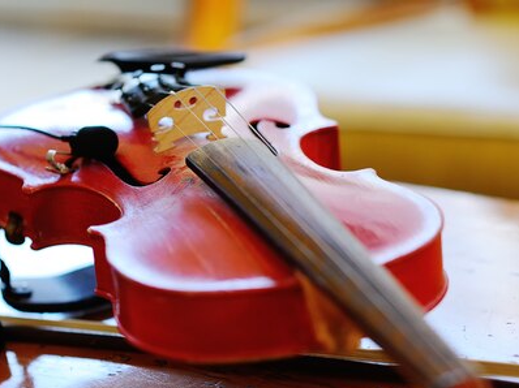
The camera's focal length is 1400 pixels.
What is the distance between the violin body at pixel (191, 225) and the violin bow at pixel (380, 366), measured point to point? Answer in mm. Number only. 119
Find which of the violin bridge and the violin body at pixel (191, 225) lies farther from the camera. violin bridge
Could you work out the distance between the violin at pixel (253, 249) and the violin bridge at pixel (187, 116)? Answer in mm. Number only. 151
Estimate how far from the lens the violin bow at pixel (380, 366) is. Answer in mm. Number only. 683
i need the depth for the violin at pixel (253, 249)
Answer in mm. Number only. 614
